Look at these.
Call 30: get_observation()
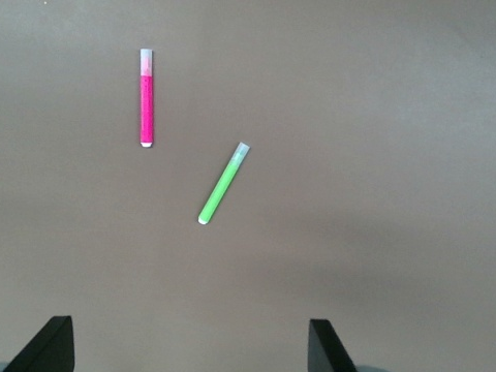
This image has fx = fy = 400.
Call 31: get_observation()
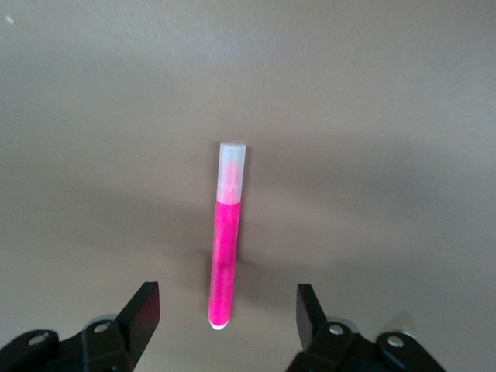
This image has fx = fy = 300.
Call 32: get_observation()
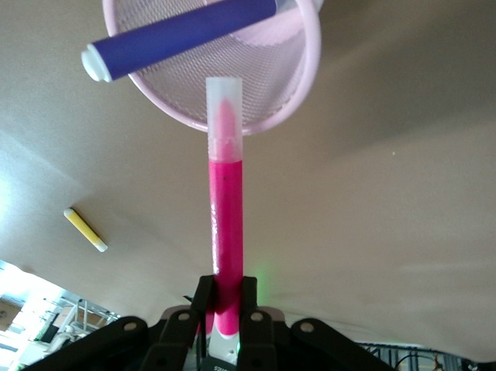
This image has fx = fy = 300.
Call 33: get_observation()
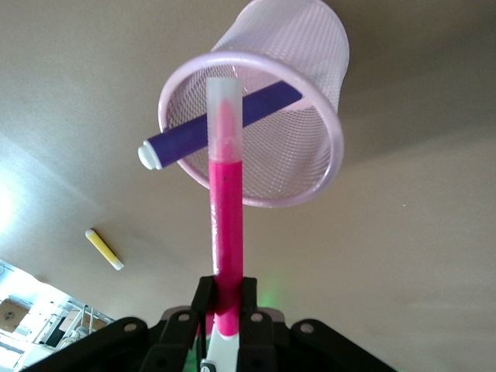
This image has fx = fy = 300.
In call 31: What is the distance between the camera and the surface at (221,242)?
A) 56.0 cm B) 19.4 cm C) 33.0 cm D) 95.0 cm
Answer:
B
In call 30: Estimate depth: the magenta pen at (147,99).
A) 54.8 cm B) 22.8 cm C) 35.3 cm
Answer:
A
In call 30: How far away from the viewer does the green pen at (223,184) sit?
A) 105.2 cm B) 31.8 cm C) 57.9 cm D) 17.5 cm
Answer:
C
